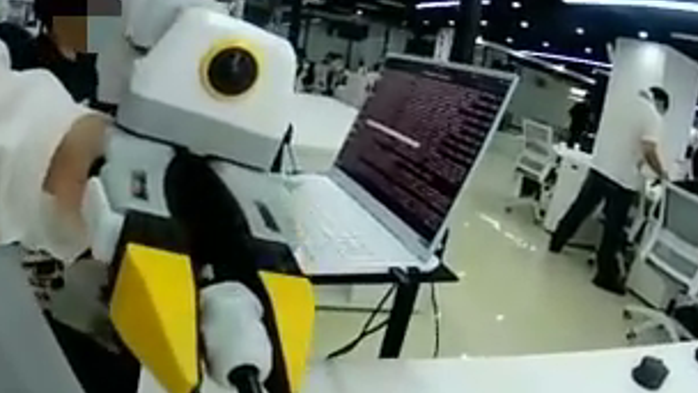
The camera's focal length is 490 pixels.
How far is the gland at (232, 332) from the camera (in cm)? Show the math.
Real size ~ 1.9 cm
Edges: (203, 338), (264, 327)
Size in the image = sqrt((264 - 203)**2 + (338 - 327)**2) = 62 px
Depth = focal length * real size / size in the image = 490 * 1.9 / 62 = 15.0 cm
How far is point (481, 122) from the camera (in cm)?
51.6
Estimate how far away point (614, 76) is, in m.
4.681
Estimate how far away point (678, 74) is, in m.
4.298
